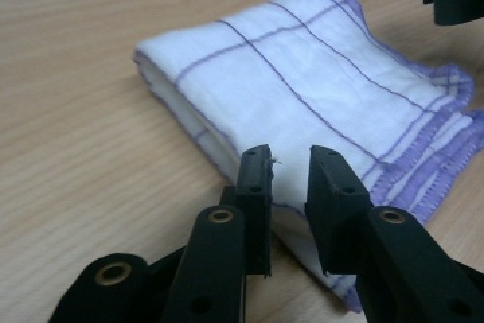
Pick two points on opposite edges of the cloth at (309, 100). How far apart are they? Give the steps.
Real span ≈ 14.1 cm
Opposite edges: (221, 19), (432, 213)
Apparent span = √((432 − 221)² + (213 − 19)²) = 287 px
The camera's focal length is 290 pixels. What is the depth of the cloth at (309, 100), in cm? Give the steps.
Depth = focal length × real span / apparent span = 290 × 14.1 / 287 = 14.2 cm
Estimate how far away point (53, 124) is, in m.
0.13
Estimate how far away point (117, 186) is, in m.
0.12
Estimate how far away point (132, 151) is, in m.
0.13
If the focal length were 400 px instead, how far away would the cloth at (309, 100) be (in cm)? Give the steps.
Depth = focal length × real span / apparent span = 400 × 14.1 / 287 = 19.7 cm
